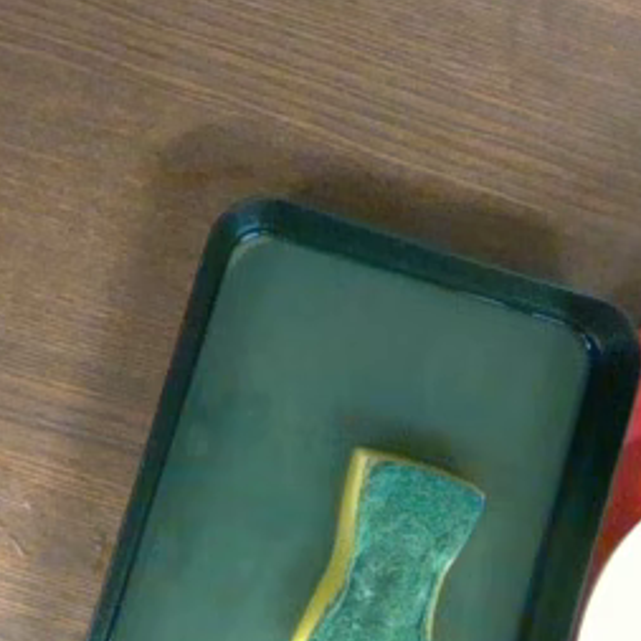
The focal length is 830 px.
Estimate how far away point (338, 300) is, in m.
0.374
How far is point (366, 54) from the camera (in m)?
0.390
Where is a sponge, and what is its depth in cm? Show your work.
Location: (409, 510)
Opposite edges: (332, 557), (438, 592)
Apparent size = sqrt((438 - 332)^2 + (592 - 557)^2) = 112 px
Actual size: about 4.6 cm
Depth = focal length * actual size / apparent size = 830 * 4.6 / 112 = 34.1 cm
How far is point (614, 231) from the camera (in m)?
0.390
